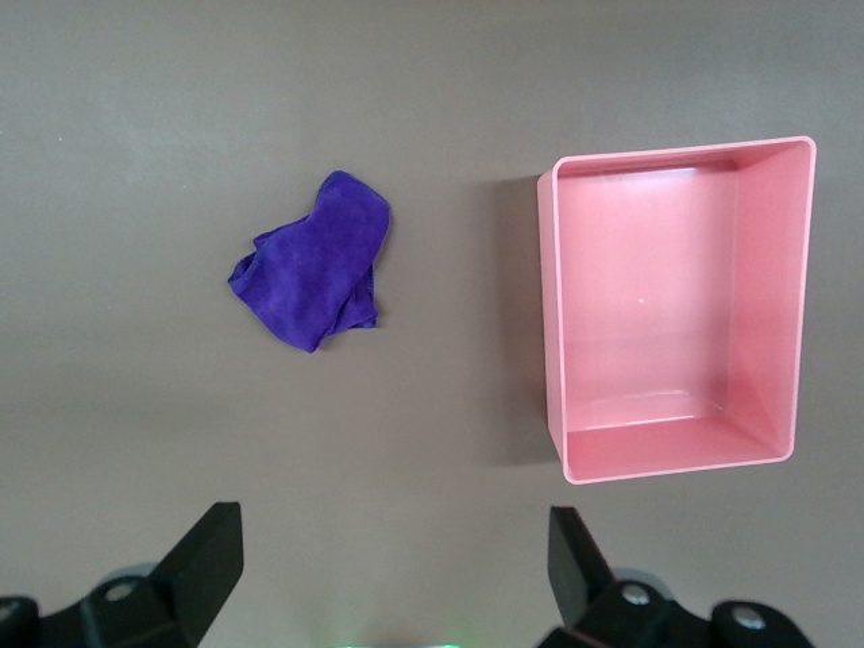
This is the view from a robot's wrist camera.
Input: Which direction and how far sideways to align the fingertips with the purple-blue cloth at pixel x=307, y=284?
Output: The sideways correction needed to align the end effector with the purple-blue cloth at pixel x=307, y=284 is 11.8 cm to the left.
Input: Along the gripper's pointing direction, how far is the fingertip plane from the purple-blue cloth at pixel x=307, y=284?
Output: The approach-axis offset between the TCP and the purple-blue cloth at pixel x=307, y=284 is 38.6 cm.
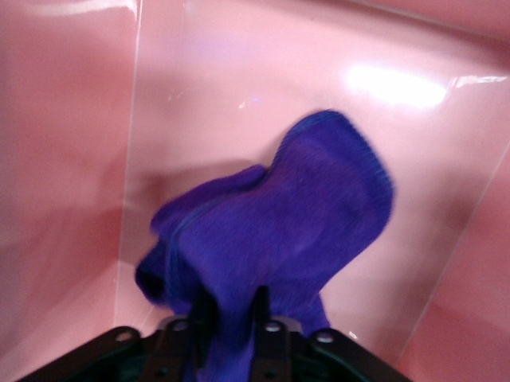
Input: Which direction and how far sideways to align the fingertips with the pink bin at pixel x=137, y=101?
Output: The sideways correction needed to align the end effector with the pink bin at pixel x=137, y=101 is 5.6 cm to the left.
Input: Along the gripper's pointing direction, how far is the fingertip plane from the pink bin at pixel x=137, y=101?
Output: The approach-axis offset between the TCP and the pink bin at pixel x=137, y=101 is 2.1 cm.
